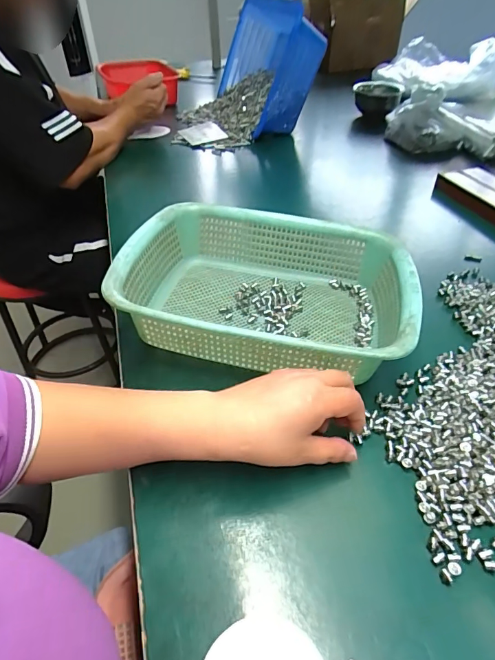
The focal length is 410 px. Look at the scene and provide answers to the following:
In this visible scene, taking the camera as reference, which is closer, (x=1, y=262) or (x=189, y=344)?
(x=189, y=344)

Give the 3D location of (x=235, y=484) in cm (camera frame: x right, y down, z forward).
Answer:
(-1.0, 12.4, 33.0)

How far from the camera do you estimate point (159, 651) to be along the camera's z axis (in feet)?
0.820

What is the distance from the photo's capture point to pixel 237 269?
1.782 ft

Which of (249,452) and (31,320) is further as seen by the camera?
(31,320)

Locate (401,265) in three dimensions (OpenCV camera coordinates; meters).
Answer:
(0.165, -0.069, 0.440)

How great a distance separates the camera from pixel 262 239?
523 millimetres

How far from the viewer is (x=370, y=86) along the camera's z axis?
1.093 metres

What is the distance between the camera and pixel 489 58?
113.3 centimetres

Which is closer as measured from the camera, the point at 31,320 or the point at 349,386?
the point at 349,386

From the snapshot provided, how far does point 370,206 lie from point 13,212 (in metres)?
0.858

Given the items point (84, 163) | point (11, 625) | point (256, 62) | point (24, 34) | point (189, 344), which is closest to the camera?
point (11, 625)

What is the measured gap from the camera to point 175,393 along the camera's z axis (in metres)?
0.321

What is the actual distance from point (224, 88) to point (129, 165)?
0.434 m

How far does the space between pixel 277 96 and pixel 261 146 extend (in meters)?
0.111

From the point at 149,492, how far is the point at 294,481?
0.382 feet

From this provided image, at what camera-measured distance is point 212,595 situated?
272 mm

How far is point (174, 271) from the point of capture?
0.520 metres

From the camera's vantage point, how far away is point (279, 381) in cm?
31.4

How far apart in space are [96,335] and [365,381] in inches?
53.53

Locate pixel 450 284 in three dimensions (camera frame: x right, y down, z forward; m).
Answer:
(0.262, -0.059, 0.527)

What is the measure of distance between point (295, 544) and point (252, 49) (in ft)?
3.923

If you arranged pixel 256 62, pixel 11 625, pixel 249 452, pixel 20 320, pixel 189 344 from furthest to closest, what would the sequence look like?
pixel 20 320
pixel 256 62
pixel 189 344
pixel 249 452
pixel 11 625
